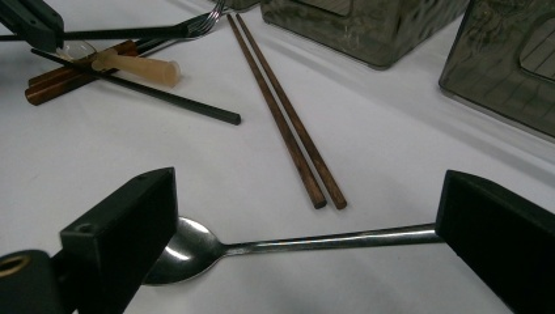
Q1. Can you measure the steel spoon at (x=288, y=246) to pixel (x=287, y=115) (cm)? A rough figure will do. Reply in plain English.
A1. The steel spoon at (x=288, y=246) and pixel (x=287, y=115) sit about 9 cm from each other.

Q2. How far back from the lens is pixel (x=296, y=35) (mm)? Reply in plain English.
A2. Measured from the camera, pixel (x=296, y=35) is 263 mm away.

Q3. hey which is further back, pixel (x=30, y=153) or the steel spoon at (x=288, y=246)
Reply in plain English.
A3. Between pixel (x=30, y=153) and the steel spoon at (x=288, y=246), the one lying at greater depth is pixel (x=30, y=153).

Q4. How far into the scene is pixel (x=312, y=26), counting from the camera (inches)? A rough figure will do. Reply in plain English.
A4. Pixel (x=312, y=26) lies at roughly 9 in from the camera.

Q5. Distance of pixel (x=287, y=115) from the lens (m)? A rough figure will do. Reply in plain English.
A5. The distance from the camera to pixel (x=287, y=115) is 0.20 m.

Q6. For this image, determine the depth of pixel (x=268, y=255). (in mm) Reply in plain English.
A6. Pixel (x=268, y=255) has a depth from the camera of 136 mm.

